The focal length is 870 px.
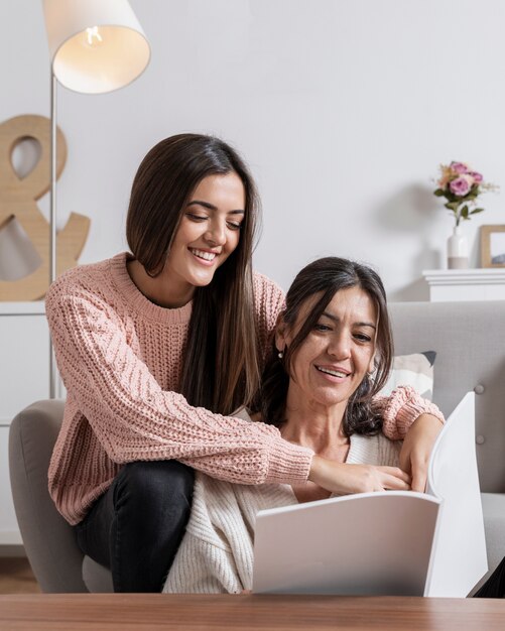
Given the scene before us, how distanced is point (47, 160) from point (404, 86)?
151cm

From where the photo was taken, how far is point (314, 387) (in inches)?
60.1

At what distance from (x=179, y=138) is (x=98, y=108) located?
2.11 metres

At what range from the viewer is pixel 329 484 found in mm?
1400

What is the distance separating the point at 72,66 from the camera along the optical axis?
2193 mm

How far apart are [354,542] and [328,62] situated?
294 centimetres

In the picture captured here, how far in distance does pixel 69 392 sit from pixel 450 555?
0.81 meters

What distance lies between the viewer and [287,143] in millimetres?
3600

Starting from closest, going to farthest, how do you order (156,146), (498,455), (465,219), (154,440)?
(154,440)
(156,146)
(498,455)
(465,219)

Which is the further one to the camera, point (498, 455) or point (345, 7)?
point (345, 7)

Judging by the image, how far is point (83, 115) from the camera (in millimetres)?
3688

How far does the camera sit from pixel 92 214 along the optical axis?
370cm

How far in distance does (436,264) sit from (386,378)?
6.45ft

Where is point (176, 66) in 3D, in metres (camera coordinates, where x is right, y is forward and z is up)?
(-0.32, 3.66, 1.04)

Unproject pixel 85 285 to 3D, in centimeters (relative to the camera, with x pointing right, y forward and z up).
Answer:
(-33, 170, 6)

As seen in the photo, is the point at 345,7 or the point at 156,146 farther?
the point at 345,7

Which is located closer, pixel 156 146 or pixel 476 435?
pixel 156 146

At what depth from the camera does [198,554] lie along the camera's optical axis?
4.55 feet

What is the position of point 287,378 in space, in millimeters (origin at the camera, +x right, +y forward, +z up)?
(70, 1722, -124)

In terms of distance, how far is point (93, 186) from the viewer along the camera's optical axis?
12.1 ft

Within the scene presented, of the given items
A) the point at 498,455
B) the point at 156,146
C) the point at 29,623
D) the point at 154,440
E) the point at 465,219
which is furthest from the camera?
the point at 465,219

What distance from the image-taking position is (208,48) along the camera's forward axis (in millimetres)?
3652

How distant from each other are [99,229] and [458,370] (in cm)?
193
